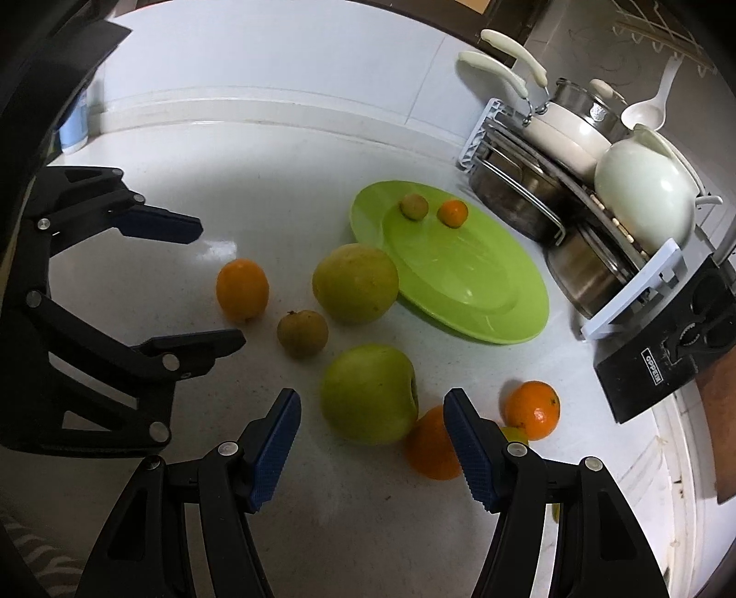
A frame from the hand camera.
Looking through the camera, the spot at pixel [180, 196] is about 21 centimeters away.
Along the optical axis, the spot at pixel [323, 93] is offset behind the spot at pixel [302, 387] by 21 centimeters.
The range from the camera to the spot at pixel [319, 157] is 33 centimeters.
